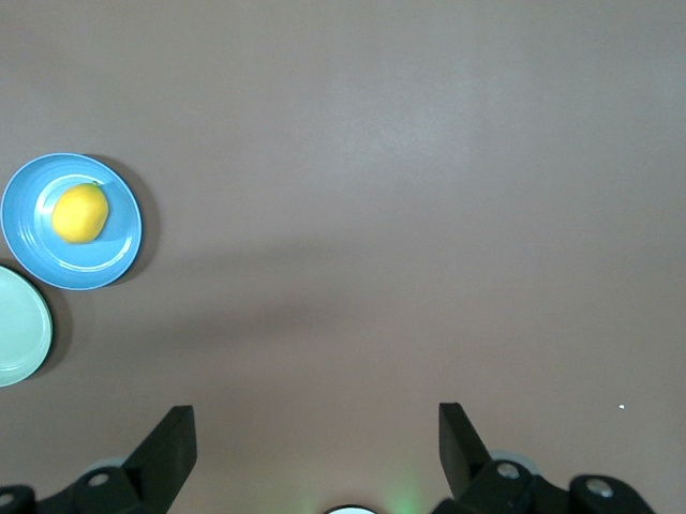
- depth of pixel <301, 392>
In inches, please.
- Roughly 26.5 inches.
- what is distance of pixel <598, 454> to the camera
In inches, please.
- 27.7 inches, roughly.
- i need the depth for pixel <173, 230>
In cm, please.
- Pixel <173, 230> sits about 62.0 centimeters away.
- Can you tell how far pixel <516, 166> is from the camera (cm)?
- Roughly 61.0 centimeters.
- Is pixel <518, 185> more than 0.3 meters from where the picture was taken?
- yes
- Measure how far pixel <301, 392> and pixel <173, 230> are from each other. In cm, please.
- They're about 32.4 centimeters apart.
